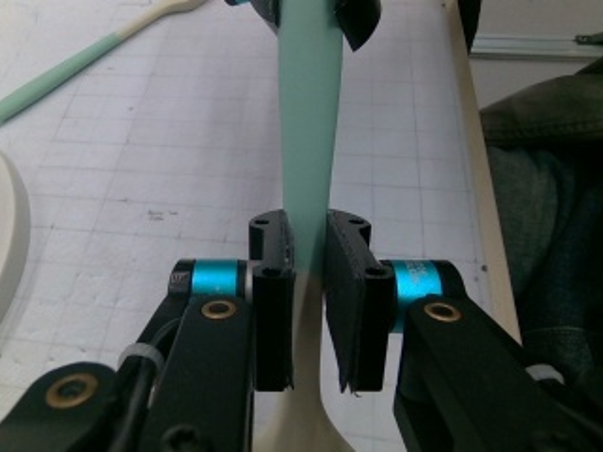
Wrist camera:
<question>Next: the spot at pixel (208, 49) or the spot at pixel (549, 147), which is closer to the camera?</question>
<answer>spot at pixel (208, 49)</answer>
<question>Estimate how far from the lens the spot at pixel (534, 309) is. I need it in centimeters. Digits only.</question>
<answer>28.8</answer>
<question>What's the z-distance of the spot at pixel (539, 242) from the camera, in centimeters? Digits only.</question>
<answer>30.7</answer>
<question>Say whether the spot at pixel (249, 296) is located less than 20 centimetres from the camera that shot this.</question>
<answer>yes</answer>
<question>What's the length of the vector from the spot at pixel (353, 326) to the spot at pixel (534, 309), in centimeters? Digits only.</question>
<answer>25.9</answer>
<question>The spot at pixel (353, 326) or the spot at pixel (311, 322): which one is nearer the camera?</question>
<answer>spot at pixel (353, 326)</answer>
<question>For the log: distance between the spot at pixel (549, 147) and the spot at pixel (249, 296), in centimeters? Digits only.</question>
<answer>35.4</answer>
